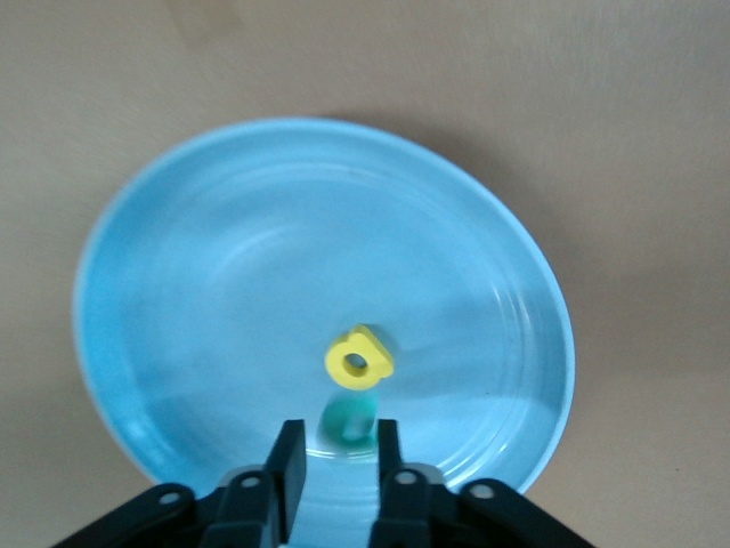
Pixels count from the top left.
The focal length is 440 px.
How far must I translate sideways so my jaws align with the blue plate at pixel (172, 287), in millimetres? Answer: For the blue plate at pixel (172, 287): 72mm left.
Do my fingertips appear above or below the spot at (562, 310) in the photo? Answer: The fingertips appear below the spot at (562, 310) in the photo.
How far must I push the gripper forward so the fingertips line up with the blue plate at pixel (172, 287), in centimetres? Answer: About 2.7cm, forward only.
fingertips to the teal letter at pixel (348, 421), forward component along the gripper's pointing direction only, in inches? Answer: Approx. 1.5in.
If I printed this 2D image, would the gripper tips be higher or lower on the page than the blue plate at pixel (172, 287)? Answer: The gripper tips are lower in the 2D image.
